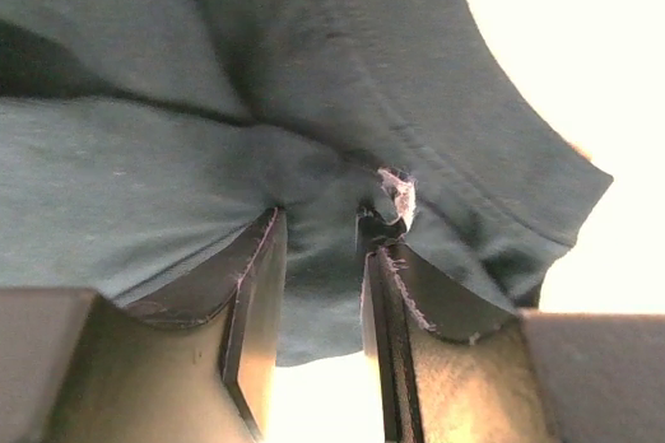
Does the hand's line of travel pass the black cloth near (x=176, y=46) at a distance of 3 centimeters or less? Nope
How far must the end effector move forward until its tips are level with the black cloth near (x=176, y=46), in cm? 0.7
